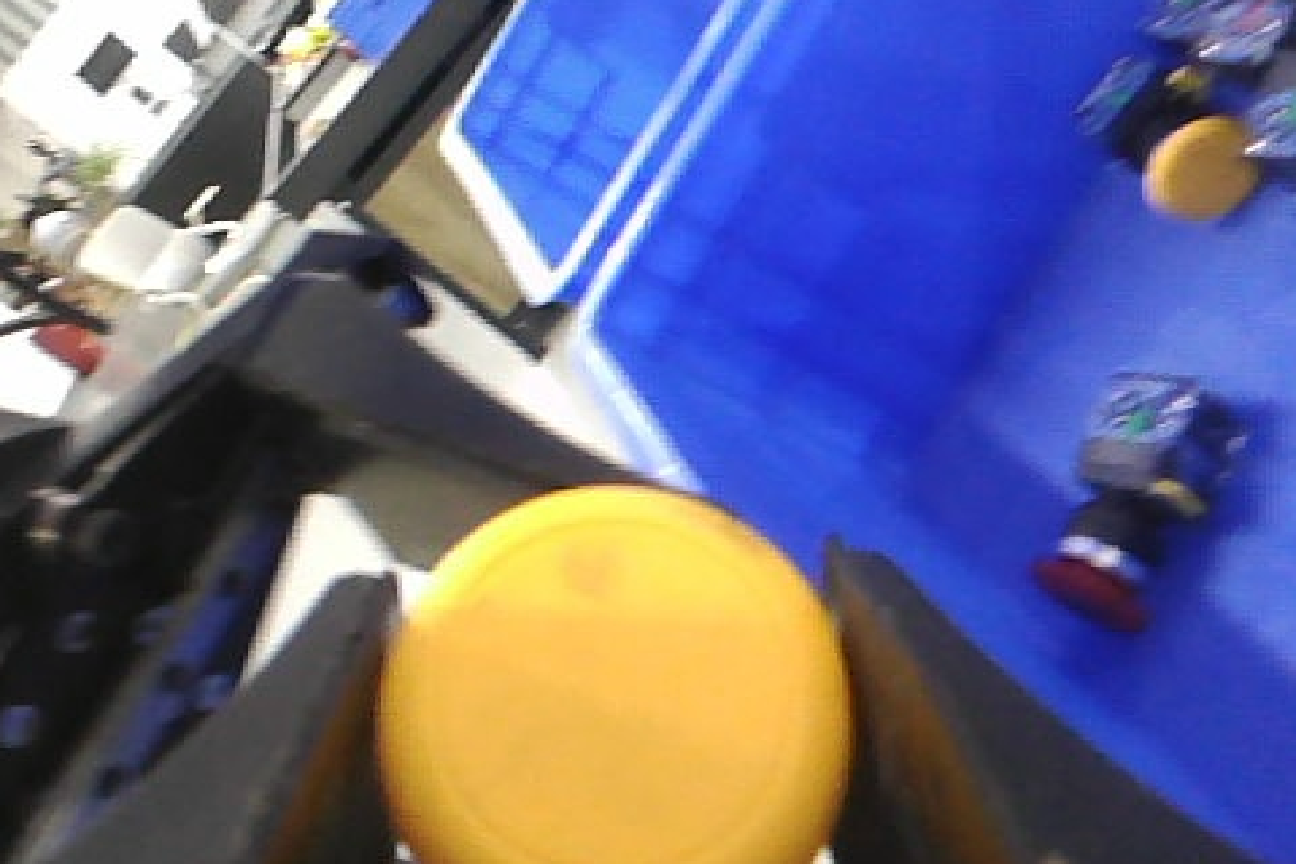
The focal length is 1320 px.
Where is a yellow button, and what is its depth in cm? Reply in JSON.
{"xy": [614, 708], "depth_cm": 9.5}
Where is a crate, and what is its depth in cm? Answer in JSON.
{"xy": [868, 301], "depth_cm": 54.2}
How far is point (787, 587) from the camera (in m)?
0.100
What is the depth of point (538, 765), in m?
0.094
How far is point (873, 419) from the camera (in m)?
0.559
